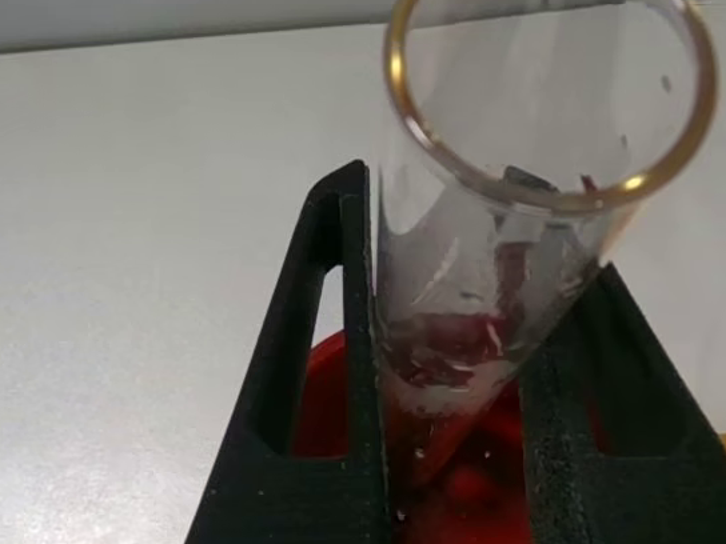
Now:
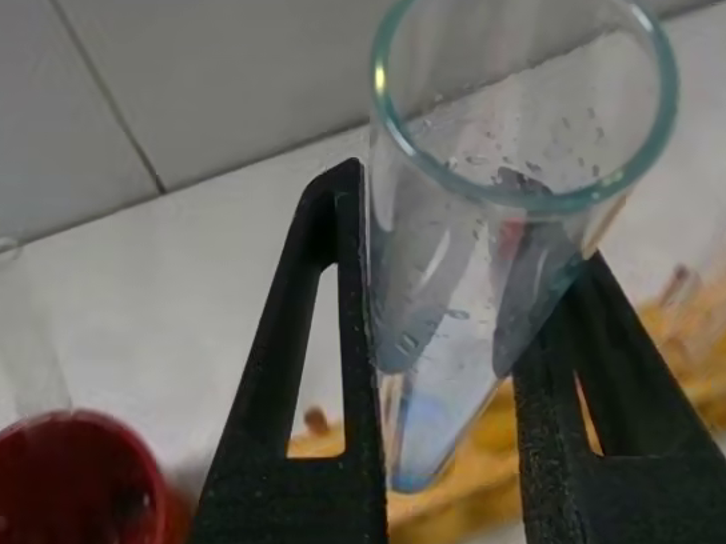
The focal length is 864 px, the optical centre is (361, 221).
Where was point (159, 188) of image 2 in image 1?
out of view
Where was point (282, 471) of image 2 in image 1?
on the gripper
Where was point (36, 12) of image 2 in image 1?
out of view
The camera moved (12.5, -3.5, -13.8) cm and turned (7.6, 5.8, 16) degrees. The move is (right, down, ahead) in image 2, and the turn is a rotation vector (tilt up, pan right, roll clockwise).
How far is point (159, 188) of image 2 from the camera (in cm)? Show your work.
In image 1: out of view, so can't triangulate
Estimated depth ≈ 46.6 cm
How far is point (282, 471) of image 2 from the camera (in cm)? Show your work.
In image 1: it moves with the camera, so can't triangulate
Estimated depth ≈ 8.1 cm
